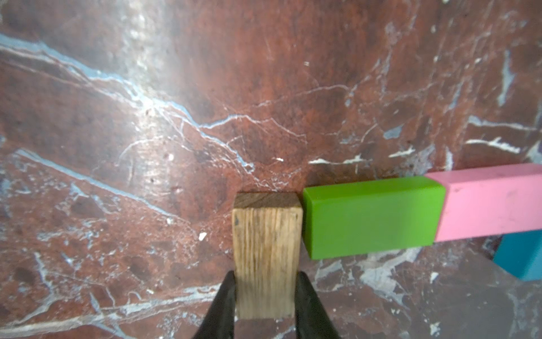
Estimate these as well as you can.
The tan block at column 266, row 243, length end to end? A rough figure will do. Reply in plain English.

Looks like 6 cm.

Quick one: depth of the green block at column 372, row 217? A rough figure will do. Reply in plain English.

Roughly 8 cm.

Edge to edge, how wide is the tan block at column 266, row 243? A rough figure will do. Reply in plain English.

It's about 3 cm across.

